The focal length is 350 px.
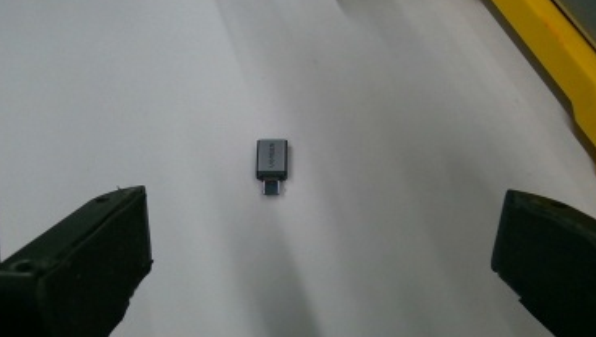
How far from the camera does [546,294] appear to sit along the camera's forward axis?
77 millimetres

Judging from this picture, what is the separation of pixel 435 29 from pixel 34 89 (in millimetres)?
223

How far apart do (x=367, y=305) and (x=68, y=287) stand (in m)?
0.119

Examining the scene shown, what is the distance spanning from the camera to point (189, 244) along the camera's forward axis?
0.516ft

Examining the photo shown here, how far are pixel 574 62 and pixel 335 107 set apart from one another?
10.9cm

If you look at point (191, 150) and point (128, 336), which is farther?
point (191, 150)

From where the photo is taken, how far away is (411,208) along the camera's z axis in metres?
0.163

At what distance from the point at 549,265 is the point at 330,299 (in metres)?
0.091

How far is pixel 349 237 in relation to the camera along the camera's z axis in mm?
158

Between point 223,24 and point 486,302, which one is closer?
point 486,302

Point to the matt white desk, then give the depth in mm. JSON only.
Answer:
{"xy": [186, 74], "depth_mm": 188}

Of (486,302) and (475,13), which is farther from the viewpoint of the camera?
(475,13)

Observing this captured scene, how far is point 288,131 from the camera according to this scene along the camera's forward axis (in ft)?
0.578

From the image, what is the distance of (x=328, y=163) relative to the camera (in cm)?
17.0

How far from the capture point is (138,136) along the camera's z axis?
0.577ft

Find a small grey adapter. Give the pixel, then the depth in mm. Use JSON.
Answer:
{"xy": [270, 160], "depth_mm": 163}

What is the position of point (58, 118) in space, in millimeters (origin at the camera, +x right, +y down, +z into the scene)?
(-126, -26, 179)

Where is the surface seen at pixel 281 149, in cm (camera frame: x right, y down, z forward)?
(-0.8, -0.9, 16.5)

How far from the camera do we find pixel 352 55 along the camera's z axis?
0.191 meters
